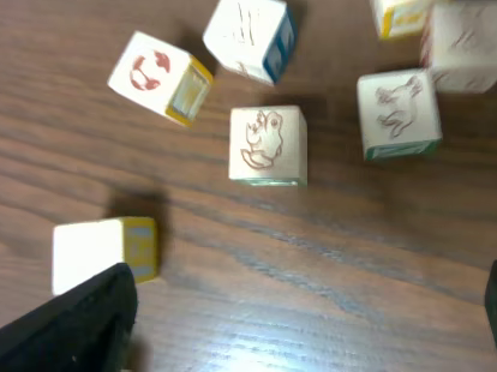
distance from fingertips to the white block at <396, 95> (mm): 94
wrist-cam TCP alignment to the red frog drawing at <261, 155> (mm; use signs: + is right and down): -18, -3
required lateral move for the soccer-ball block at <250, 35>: left
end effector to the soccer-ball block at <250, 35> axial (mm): 106
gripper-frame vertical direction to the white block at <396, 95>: up
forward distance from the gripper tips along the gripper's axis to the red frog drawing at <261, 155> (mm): 75
